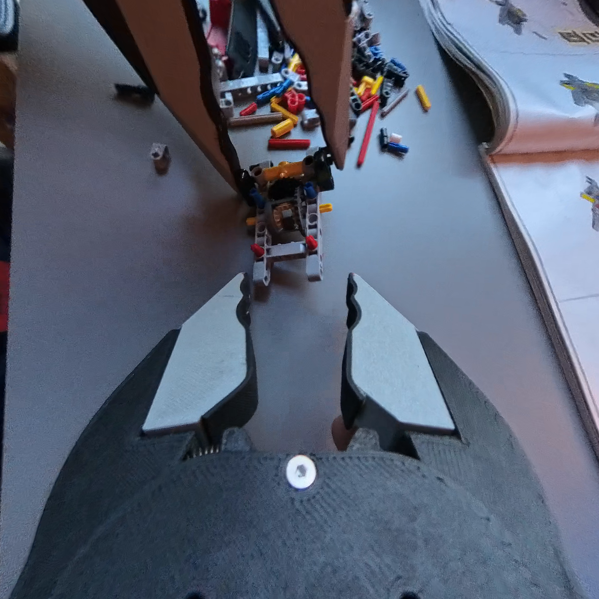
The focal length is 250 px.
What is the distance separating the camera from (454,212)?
7.62 inches

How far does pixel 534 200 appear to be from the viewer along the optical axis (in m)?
0.201

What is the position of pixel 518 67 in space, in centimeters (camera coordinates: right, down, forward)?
(19.1, -20.2, 21.9)

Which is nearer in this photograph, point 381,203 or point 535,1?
point 381,203

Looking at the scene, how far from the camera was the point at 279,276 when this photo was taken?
6.39 inches

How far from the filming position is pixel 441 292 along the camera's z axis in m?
0.176

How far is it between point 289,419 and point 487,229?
0.201 metres

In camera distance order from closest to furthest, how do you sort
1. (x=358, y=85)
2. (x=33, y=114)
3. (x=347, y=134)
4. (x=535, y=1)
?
(x=347, y=134) < (x=33, y=114) < (x=358, y=85) < (x=535, y=1)

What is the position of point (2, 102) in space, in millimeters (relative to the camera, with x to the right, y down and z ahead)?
(-781, -518, 661)

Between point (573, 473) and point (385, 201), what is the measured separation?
0.214 m

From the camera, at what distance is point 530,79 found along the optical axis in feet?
0.691

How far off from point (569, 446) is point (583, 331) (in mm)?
79

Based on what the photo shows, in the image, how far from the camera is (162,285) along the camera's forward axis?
0.494ft

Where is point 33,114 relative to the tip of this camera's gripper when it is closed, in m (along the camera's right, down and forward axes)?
(-0.173, -0.107, 0.012)

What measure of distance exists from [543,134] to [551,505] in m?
0.259

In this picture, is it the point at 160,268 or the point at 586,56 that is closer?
the point at 160,268

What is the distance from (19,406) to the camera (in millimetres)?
126

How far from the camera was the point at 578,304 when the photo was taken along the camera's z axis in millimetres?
183

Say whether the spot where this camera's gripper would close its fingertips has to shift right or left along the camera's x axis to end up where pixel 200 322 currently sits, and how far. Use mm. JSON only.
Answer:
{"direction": "left", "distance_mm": 37}

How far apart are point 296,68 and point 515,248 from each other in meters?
0.221

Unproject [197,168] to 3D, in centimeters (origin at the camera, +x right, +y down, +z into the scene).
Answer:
(-7.0, -9.0, 17.2)

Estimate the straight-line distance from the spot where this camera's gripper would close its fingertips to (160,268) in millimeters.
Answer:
84

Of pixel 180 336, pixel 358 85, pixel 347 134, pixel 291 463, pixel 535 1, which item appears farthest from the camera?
pixel 535 1

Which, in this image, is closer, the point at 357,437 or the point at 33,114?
the point at 357,437

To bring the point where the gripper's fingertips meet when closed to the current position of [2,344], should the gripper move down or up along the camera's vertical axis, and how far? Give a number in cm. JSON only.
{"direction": "down", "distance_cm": 4.5}

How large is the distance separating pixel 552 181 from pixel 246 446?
0.984ft

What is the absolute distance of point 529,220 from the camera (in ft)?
0.640
